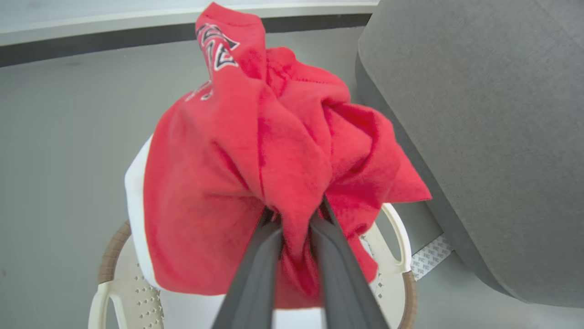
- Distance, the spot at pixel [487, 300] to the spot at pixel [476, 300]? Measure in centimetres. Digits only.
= 2.9
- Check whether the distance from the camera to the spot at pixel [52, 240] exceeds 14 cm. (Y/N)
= Y.
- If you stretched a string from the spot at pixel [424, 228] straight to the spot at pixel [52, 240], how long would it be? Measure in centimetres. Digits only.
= 65.7
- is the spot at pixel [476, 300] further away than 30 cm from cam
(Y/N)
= Y.
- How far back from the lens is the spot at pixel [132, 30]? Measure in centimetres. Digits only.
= 42.7
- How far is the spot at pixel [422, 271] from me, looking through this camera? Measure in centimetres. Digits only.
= 42.7
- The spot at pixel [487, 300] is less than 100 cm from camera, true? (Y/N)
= Y.
